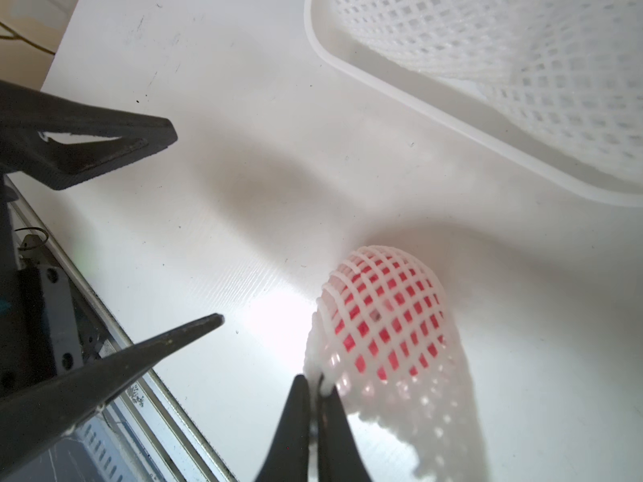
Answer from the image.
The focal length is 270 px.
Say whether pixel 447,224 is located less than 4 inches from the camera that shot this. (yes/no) No.
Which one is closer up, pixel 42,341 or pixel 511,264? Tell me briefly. Pixel 42,341, by the look of it.
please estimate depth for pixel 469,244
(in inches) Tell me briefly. I'd estimate 8 inches.
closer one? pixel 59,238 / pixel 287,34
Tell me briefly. pixel 287,34
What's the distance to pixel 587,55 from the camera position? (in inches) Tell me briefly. Maybe 5 inches.
